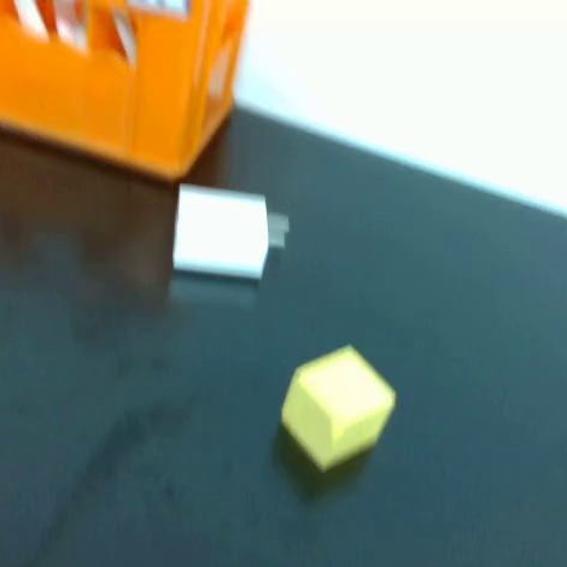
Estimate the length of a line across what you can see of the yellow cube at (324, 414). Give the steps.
Actual size: about 5.4 cm
Endpoints: (294, 439), (377, 373)
Apparent size = sqrt((377 - 294)^2 + (439 - 373)^2) = 106 px
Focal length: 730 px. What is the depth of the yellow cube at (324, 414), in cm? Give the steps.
Depth = focal length * actual size / apparent size = 730 * 5.4 / 106 = 37.2 cm
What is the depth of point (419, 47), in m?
0.570
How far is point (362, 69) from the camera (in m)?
0.585
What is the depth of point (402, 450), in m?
0.389
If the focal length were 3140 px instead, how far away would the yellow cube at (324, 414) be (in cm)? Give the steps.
Depth = focal length * actual size / apparent size = 3140 * 5.4 / 106 = 160.0 cm
